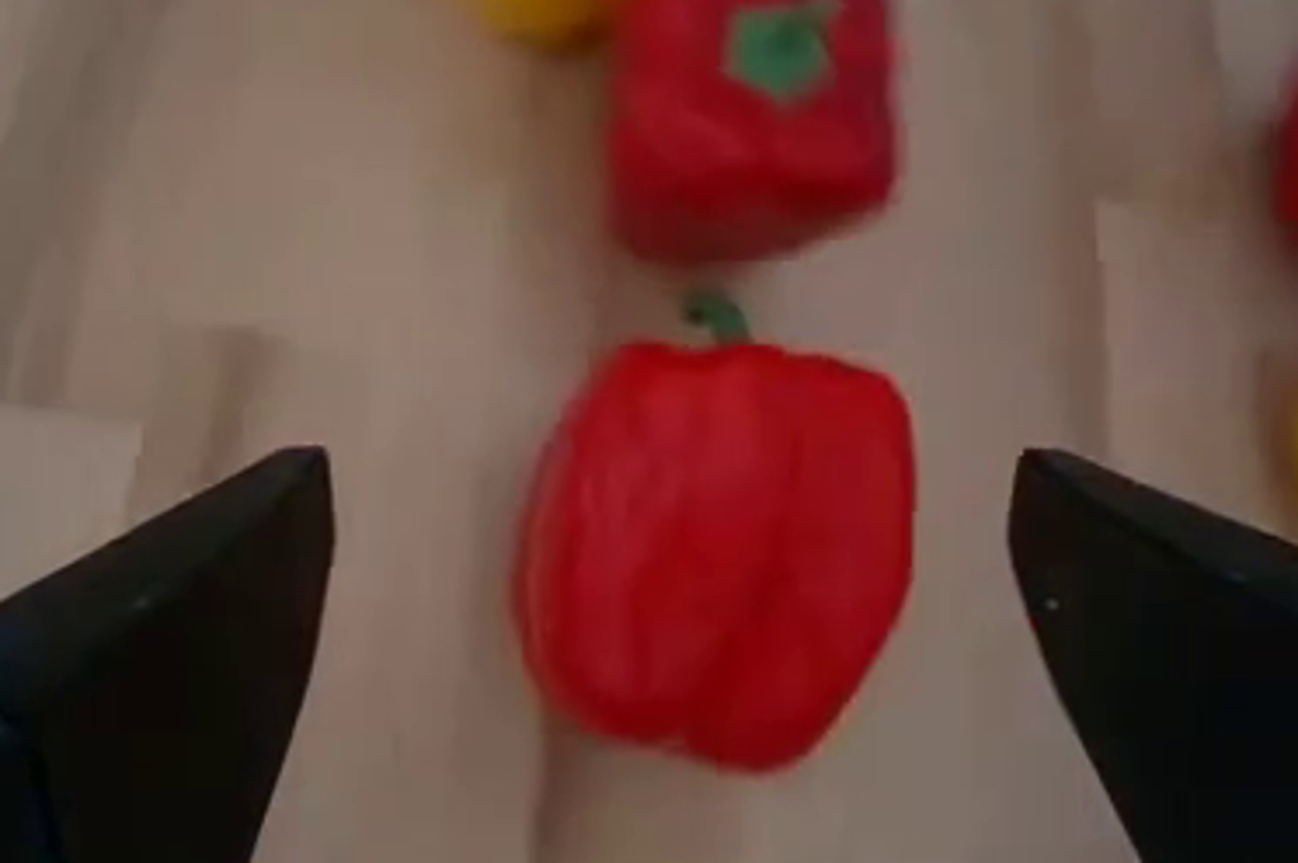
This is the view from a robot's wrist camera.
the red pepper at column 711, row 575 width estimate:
67 mm
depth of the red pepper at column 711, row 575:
188 mm
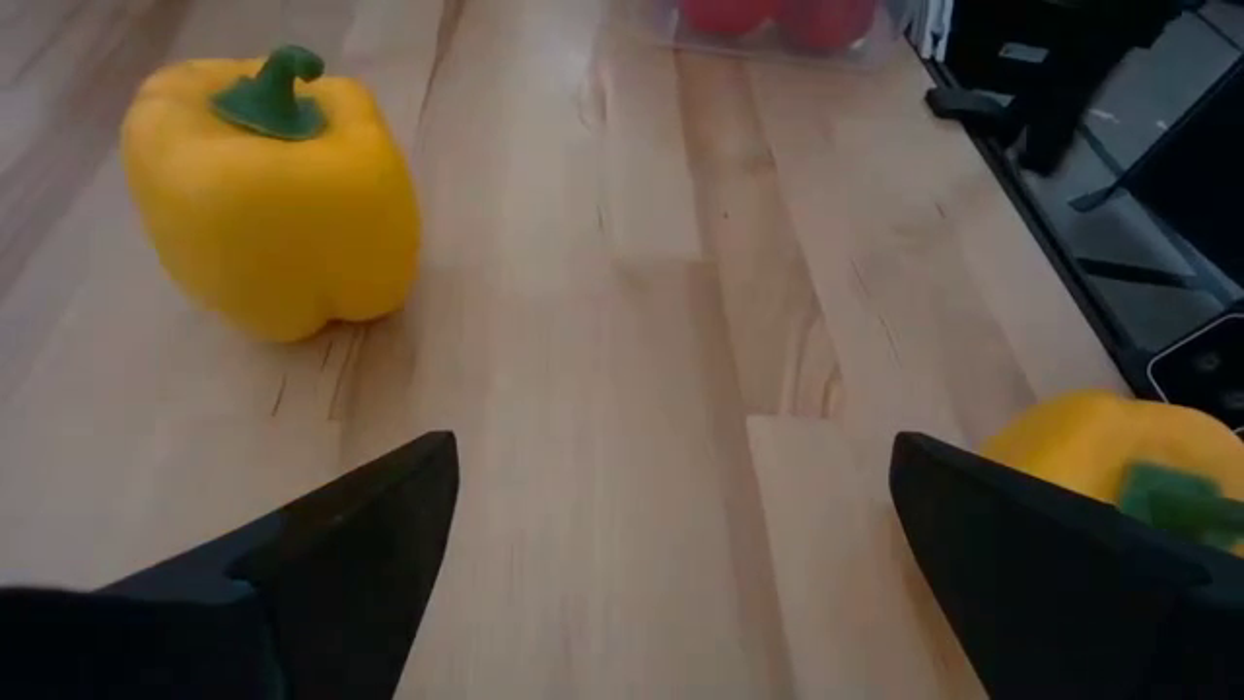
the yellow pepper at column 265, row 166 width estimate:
68 mm
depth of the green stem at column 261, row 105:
168 mm
